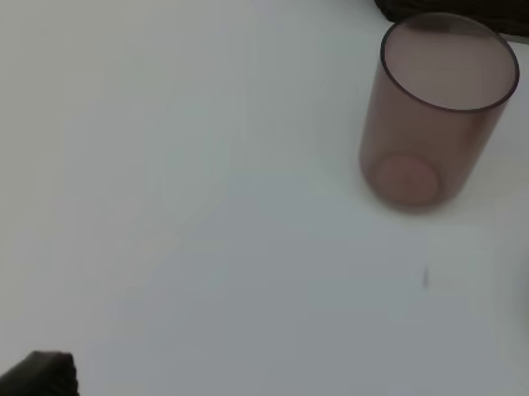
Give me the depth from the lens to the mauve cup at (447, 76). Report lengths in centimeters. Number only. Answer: 40.5
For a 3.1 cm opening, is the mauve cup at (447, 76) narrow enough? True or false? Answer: false
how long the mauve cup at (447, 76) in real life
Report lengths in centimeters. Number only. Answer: 10.6
